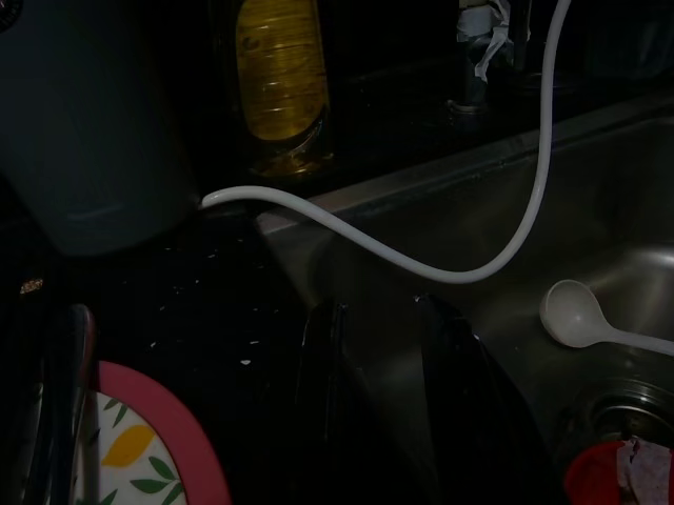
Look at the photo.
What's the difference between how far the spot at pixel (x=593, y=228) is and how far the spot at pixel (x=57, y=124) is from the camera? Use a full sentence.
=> Compared with the spot at pixel (x=57, y=124), the spot at pixel (x=593, y=228) is farther from the lens by 0.24 metres.
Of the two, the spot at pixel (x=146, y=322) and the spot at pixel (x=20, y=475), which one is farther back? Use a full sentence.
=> When the spot at pixel (x=146, y=322) and the spot at pixel (x=20, y=475) are compared by camera distance, the farther is the spot at pixel (x=146, y=322).
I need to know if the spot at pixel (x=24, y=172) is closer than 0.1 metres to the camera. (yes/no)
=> no
